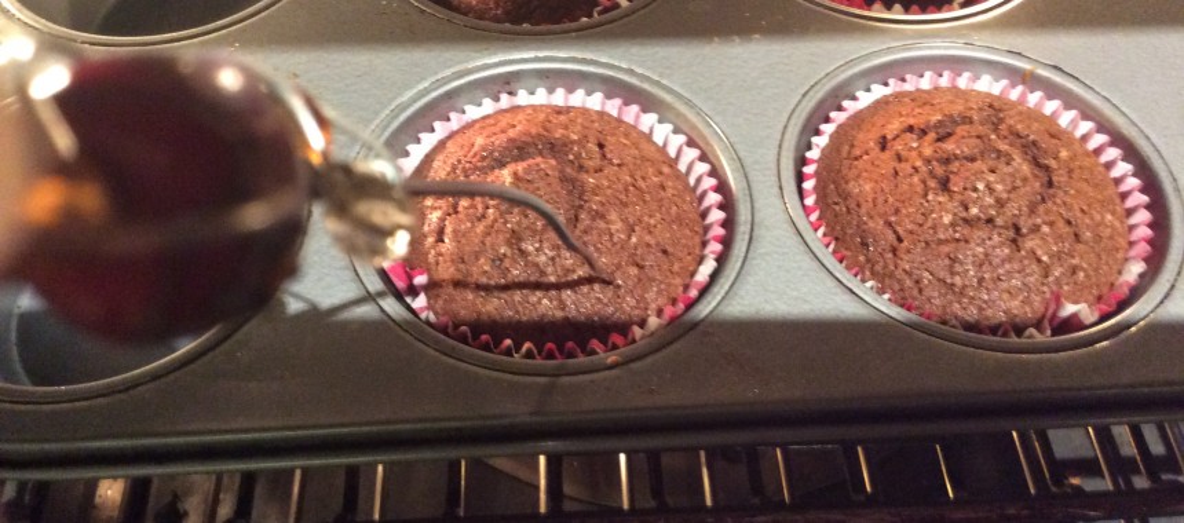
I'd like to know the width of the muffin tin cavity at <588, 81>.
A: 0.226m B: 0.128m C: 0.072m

C: 0.072m

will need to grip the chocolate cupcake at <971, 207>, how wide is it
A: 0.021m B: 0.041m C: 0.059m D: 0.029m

C: 0.059m

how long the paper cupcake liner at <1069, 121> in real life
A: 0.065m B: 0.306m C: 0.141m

A: 0.065m

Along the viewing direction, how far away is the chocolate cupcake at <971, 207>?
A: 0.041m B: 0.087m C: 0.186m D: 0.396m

C: 0.186m

